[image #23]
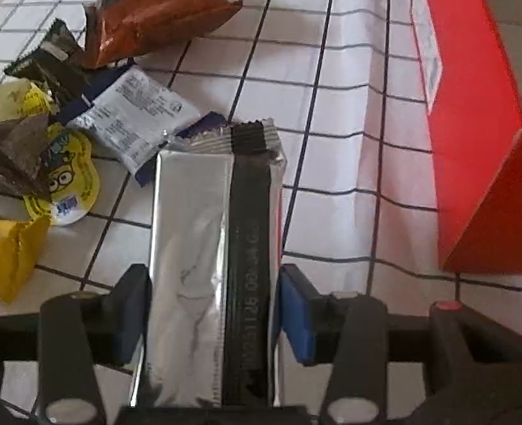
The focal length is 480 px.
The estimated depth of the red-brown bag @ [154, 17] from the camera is twenty-eight centimetres.
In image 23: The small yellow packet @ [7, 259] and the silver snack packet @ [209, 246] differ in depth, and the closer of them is the silver snack packet.
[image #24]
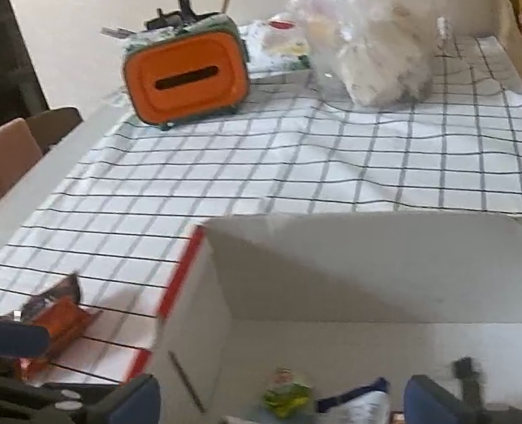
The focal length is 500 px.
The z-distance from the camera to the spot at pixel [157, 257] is fifty-three centimetres.
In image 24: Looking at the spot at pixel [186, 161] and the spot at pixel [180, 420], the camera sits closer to the spot at pixel [180, 420].
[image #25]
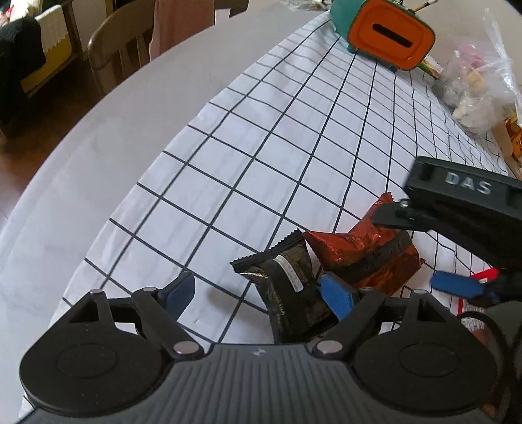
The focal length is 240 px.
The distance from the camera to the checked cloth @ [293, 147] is twenty-four centimetres.
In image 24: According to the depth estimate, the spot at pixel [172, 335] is thirty-two centimetres from the camera.
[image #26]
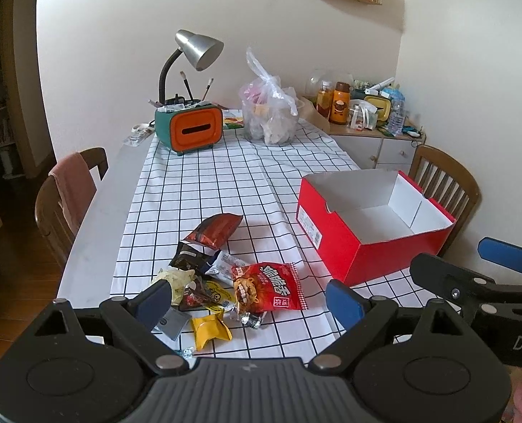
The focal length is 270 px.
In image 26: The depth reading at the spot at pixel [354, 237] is thirty-nine centimetres.
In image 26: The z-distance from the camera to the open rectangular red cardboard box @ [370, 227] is fifty-eight centimetres.
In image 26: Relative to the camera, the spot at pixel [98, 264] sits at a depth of forty-three centimetres.
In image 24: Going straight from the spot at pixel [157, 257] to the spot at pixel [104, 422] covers forty-four centimetres.
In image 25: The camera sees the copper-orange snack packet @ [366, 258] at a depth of sixteen centimetres.
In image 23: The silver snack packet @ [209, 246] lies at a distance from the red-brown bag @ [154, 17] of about twenty-one centimetres.
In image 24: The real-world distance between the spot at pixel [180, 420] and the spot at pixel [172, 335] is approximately six centimetres.
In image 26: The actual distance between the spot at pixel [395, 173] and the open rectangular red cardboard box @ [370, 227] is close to sixteen centimetres.
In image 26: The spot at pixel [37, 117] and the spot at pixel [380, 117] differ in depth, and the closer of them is the spot at pixel [380, 117].
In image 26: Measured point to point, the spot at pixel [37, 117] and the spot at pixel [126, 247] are two hundred seventy-four centimetres apart.
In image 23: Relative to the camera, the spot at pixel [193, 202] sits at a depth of twelve centimetres.
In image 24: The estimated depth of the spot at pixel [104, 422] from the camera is ten centimetres.
